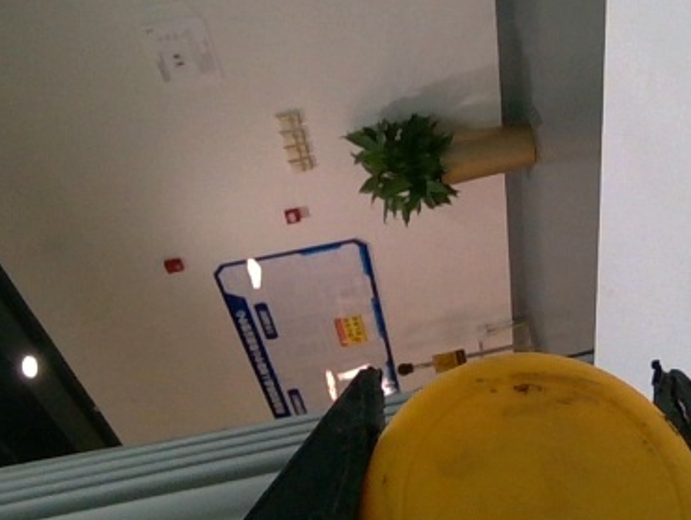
Operator: What distance separates the point at (602, 304) from the camera? (Unit: millimeters) Leave out the unit.
Robot: 508
Operator: Which is farther from the spot the photo was taken from, the point at (572, 394) or the point at (658, 211)?
Robot: point at (658, 211)
Operator: please estimate depth for the point at (444, 470)
(Unit: millimeters) Leave out the unit.
Robot: 74
Operator: What's the depth to the point at (585, 438)? (Unit: millimeters) Leave out the unit.
Robot: 75
Operator: I'd like the distance from the camera to the point at (425, 492). (Unit: millimeters) Leave out the unit.
Robot: 73
Operator: What depth does the camera see the point at (624, 142) at? (Unit: millimeters) Leave out the unit.
Robot: 393
Operator: What's the length of the vector from the point at (572, 394) to the point at (585, 438)? (Unit: millimeters) Leave out the unit.
Robot: 5
